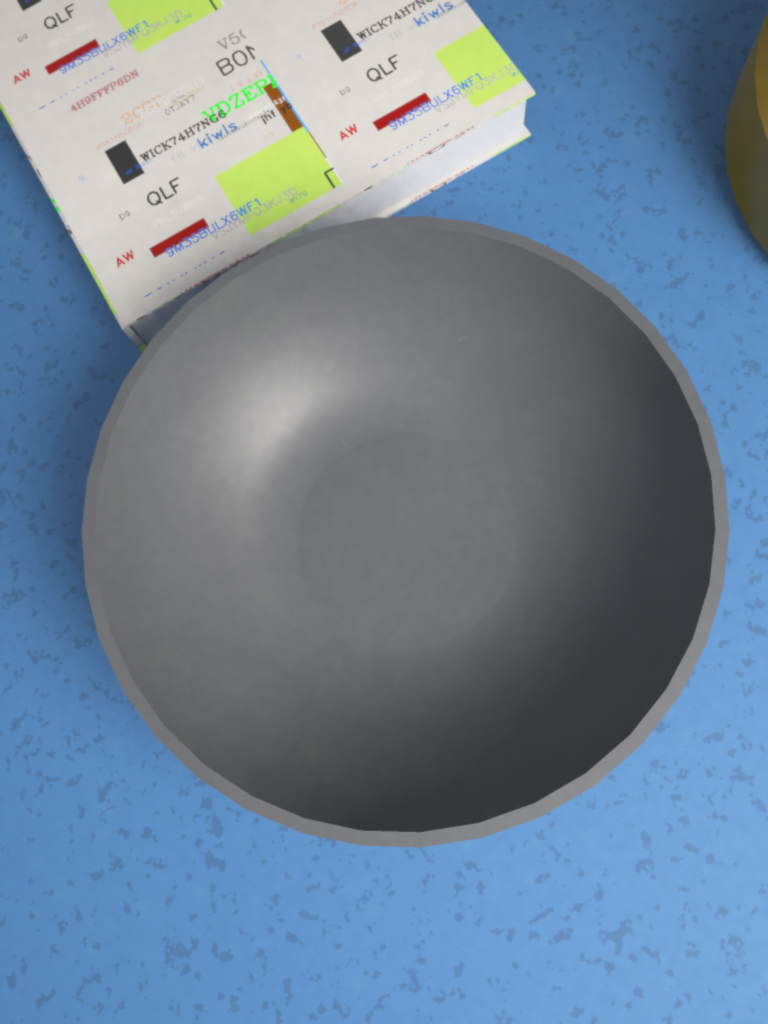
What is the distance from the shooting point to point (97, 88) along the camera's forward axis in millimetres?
261

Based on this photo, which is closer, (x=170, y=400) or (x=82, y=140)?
(x=170, y=400)

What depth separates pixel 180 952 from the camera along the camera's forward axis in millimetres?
219

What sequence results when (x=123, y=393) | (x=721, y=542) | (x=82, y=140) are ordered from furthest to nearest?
(x=82, y=140) → (x=123, y=393) → (x=721, y=542)

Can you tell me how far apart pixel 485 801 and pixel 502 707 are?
1.20 inches

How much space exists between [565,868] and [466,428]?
118 millimetres

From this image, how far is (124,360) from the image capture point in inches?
10.22

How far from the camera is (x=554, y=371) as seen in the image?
227mm

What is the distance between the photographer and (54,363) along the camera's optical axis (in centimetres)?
26.1

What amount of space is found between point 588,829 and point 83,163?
23.5 centimetres

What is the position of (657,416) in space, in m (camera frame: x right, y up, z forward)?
(0.066, 0.023, 0.207)

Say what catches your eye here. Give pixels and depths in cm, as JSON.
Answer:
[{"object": "bowl", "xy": [405, 531], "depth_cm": 23.5}]

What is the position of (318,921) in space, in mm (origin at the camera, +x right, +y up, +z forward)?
(-17, -104, 218)

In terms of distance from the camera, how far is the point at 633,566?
21.2cm

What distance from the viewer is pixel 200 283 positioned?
0.794ft

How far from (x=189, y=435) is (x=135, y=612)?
0.163 feet

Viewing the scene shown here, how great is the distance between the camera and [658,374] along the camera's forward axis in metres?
0.203

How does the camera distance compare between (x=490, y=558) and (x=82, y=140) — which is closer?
(x=490, y=558)
